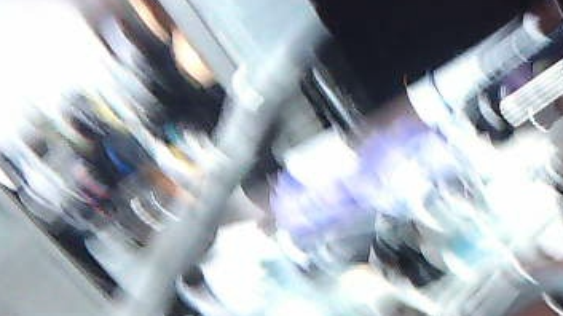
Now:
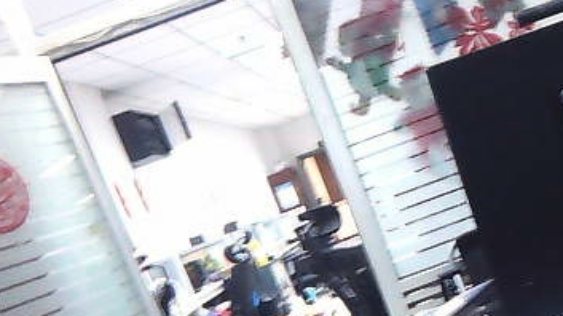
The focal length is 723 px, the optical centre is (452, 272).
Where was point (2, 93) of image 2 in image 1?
out of view
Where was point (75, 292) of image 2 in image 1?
out of view
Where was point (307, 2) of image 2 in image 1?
out of view
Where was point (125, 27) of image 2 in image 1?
out of view
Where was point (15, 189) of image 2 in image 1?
out of view
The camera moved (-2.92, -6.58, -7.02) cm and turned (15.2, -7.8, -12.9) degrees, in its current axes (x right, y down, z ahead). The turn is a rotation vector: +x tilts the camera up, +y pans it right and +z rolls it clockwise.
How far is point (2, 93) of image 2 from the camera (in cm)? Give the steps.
In image 1: out of view, so can't triangulate
Estimated depth ~ 253.0 cm
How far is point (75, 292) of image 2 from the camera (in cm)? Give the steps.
In image 1: out of view, so can't triangulate
Estimated depth ~ 253.8 cm
